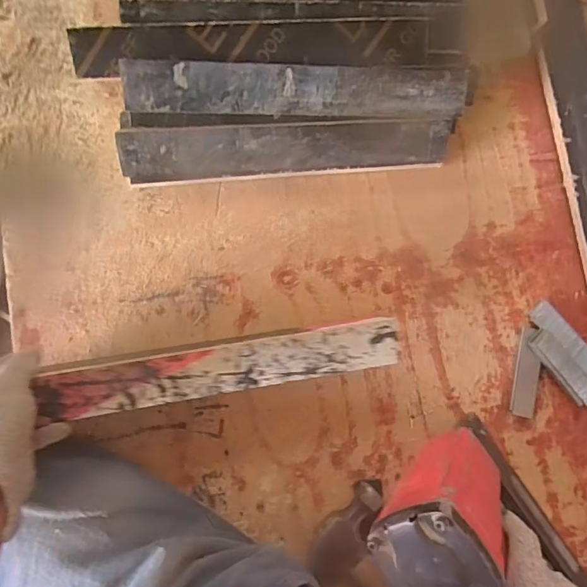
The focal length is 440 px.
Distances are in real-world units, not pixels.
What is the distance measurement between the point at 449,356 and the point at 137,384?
356 millimetres

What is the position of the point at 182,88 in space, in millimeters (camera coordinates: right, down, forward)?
(-113, -209, 445)

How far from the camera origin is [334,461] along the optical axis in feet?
1.661

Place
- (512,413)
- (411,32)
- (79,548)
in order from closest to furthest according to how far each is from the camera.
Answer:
1. (79,548)
2. (411,32)
3. (512,413)

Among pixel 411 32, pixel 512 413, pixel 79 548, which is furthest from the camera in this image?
pixel 512 413

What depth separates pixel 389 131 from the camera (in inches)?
19.49

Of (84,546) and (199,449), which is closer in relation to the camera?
(84,546)

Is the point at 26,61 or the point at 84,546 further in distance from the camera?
the point at 26,61

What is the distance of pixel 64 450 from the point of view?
45.8cm

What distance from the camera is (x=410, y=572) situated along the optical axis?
317 millimetres

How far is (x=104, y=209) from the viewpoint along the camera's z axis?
50.2cm

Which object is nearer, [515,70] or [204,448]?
[204,448]

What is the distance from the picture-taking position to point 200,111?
45.9cm

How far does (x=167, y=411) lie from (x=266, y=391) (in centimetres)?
11.2

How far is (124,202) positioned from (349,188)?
265mm

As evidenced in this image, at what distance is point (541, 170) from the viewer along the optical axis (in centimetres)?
56.7

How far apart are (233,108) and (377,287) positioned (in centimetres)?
25.8

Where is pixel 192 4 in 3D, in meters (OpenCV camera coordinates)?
(-0.103, -0.297, 0.450)

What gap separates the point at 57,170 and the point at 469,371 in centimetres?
53.8

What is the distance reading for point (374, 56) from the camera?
0.474 meters

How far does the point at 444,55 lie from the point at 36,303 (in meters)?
0.527

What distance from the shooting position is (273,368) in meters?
0.446

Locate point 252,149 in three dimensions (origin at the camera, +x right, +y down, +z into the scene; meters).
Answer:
(-0.046, -0.159, 0.485)
